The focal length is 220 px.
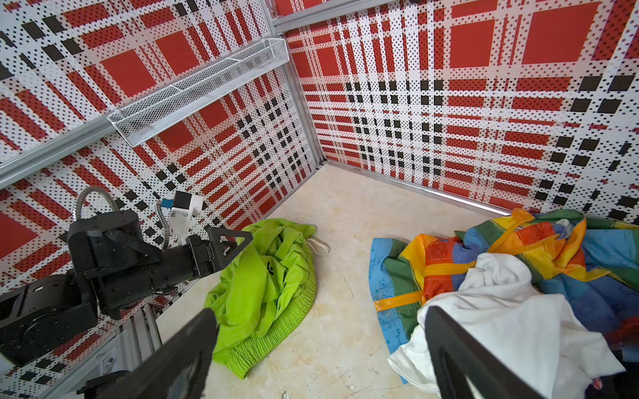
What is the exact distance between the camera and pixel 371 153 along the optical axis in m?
0.773

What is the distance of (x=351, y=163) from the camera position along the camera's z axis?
880 mm

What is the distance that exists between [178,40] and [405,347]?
0.783 m

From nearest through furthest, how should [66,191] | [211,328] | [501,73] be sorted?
[211,328] < [501,73] < [66,191]

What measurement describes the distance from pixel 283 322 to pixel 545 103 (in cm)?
62.6

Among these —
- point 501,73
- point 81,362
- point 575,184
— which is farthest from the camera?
point 81,362

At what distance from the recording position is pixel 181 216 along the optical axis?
39.9 cm

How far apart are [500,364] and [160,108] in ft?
2.050

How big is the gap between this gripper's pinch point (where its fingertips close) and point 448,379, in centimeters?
4.9

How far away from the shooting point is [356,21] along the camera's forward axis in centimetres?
51.7

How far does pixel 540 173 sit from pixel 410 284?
0.354m

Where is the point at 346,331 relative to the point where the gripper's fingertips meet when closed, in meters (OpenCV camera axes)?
(0.050, 0.208, 0.356)

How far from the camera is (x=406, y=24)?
0.455m

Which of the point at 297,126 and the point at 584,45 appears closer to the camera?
the point at 584,45

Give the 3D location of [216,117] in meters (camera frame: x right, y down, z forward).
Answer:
(-0.309, -0.211, 0.651)

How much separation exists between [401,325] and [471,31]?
1.671 ft

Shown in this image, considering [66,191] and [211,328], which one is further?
[66,191]

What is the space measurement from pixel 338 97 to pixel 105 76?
0.566 meters

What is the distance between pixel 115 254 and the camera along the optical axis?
292 millimetres

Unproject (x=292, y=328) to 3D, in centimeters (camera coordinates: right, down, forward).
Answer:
(-6.4, 26.8, 47.6)

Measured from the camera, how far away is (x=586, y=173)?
41.8 cm

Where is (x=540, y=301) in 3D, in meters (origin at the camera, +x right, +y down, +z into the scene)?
(0.269, 0.124, 0.275)

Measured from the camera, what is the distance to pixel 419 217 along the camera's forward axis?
0.591m

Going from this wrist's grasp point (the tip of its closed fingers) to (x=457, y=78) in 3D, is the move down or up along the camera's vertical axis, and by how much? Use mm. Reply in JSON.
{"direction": "up", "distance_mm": 275}

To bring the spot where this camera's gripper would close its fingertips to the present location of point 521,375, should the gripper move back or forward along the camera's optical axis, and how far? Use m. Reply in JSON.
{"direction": "forward", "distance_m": 0.171}

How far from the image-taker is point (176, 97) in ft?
1.622
